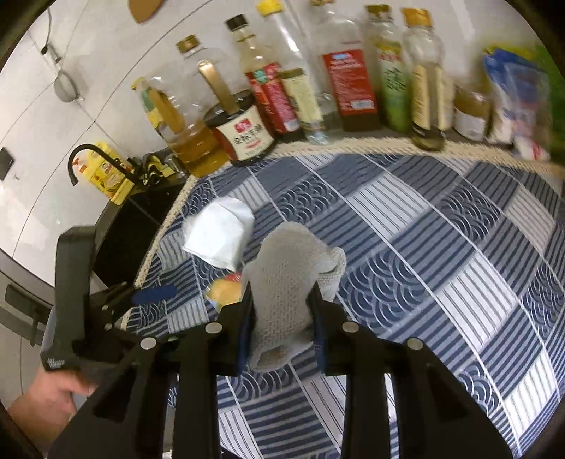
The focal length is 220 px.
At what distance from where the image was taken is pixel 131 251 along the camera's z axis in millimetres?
667

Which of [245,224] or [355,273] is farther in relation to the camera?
[245,224]

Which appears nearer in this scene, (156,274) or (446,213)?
(446,213)

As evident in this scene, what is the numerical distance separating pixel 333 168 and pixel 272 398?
0.290m

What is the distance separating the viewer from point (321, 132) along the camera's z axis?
0.983 ft

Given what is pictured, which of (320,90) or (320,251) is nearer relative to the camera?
(320,251)

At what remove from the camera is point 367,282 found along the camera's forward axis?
0.192 meters

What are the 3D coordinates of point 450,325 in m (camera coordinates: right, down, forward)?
(0.150, 0.081, 0.134)

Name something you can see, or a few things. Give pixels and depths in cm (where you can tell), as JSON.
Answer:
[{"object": "black faucet", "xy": [108, 158], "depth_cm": 50.4}, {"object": "white tiled wall", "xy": [88, 53]}, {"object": "dark sink", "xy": [134, 229], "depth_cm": 67.2}]

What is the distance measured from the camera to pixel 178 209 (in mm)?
399

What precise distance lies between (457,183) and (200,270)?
1.188 ft

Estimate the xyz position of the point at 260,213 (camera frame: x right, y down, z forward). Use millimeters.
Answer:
(-27, -29, 299)

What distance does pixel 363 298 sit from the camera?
0.186 m

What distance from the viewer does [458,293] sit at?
144mm

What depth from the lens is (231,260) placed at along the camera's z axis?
9.54 inches

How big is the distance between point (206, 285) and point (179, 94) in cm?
32.5

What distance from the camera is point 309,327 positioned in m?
0.097

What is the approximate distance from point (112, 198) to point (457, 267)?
90.9cm
